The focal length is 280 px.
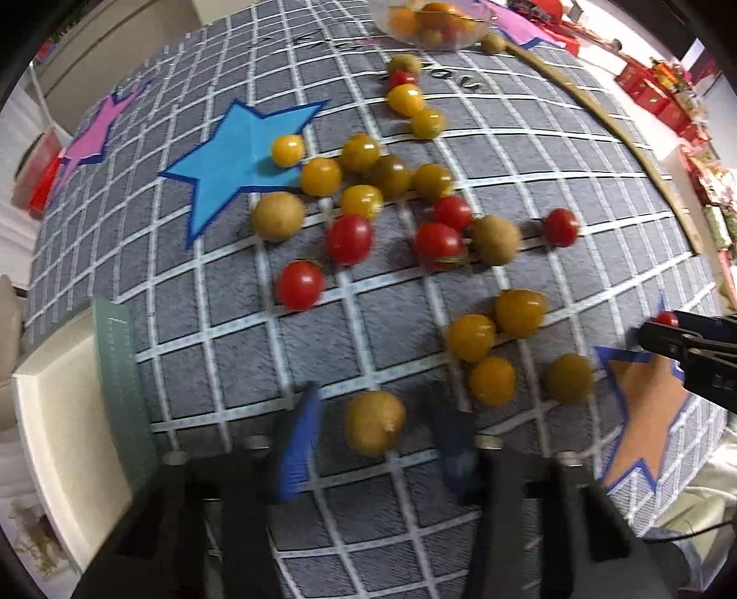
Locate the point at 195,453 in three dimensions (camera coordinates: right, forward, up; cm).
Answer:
(-9.5, 11.8, -7.5)

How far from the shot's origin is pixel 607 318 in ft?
0.421

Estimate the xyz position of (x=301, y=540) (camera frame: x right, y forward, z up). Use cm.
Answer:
(-3.7, 11.0, -11.8)

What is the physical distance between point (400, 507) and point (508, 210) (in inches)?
6.59

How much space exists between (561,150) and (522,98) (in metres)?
0.061

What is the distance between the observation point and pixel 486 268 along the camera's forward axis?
134 mm

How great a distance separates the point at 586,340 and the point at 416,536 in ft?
0.460

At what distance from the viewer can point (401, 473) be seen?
117mm

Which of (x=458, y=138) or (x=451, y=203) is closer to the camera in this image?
(x=451, y=203)

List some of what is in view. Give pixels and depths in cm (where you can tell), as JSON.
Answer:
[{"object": "white tray", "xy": [60, 428]}, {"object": "grey checked cloth", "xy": [230, 349], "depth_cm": 12.9}, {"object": "tan round fruit", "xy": [374, 423], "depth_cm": 10.0}, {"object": "clear bowl", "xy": [430, 23]}]

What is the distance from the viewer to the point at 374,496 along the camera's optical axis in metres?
0.115

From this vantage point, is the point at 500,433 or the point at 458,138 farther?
the point at 458,138

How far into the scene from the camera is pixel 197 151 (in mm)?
153

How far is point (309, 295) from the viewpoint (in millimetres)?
119

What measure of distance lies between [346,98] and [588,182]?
0.186 m

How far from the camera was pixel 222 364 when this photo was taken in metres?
0.128

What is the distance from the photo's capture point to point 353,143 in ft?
0.421
